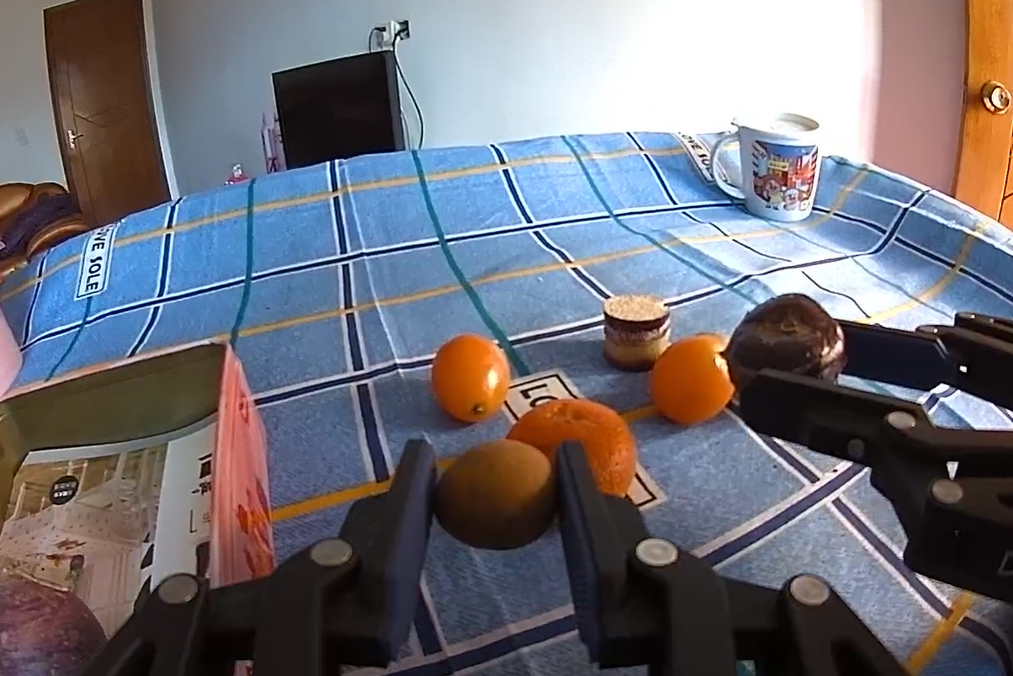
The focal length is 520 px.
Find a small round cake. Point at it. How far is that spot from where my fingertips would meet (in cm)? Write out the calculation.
Where the fingertips would meet: pixel (492, 460), depth ≈ 13.1 cm
Small round cake: pixel (636, 322), depth ≈ 23.4 cm
Ahead = object depth − fingertip depth = 23.4 − 13.1 = 10.3 cm
Right of the fingertips ≈ 6.7 cm
Down from the fingertips ≈ -3.7 cm
Distance = √(ahead² + right² + down²) = √(10.3² + 6.7² + (-3.7)²) = 12.8 cm
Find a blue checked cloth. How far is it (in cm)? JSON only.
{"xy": [337, 276], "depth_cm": 36.3}
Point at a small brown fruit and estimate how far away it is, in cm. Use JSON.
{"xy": [496, 496], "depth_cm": 10.3}
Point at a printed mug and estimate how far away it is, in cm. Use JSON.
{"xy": [776, 166], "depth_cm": 41.6}
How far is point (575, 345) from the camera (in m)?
0.271
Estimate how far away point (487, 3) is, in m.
1.336
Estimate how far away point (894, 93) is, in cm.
79.1
